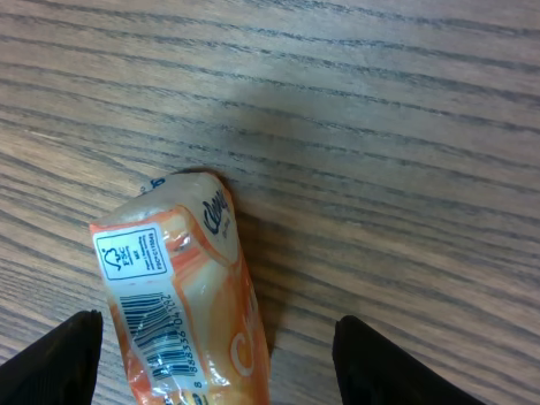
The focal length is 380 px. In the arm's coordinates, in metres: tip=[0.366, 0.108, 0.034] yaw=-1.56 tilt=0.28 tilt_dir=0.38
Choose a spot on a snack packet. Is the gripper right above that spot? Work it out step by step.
Snack packet: at (166, 239)
Where the gripper would land: (217, 333)
Gap right in the image ≈ -0.011 m
Gap up in the image ≈ 0.027 m
Image right, in the arm's axes = (cos(yaw), sin(yaw)) = (cos(-1.56), sin(-1.56)) = (0.011, -1.000)
Image up, in the arm's axes = (-sin(yaw), cos(yaw)) = (1.000, 0.011)
Move = gap right * image right + gap up * image up = -0.011 * (0.011, -1.000) + 0.027 * (1.000, 0.011) = (0.027, 0.011) m
Target = tip + move = (0.366, 0.108) + (0.027, 0.011) = (0.393, 0.119) m
Distance to move = sqrt(0.027^2 + 0.011^2) = 0.029 m
Lined up (within 0.02 m)? 0.029 >= 0.02, so no
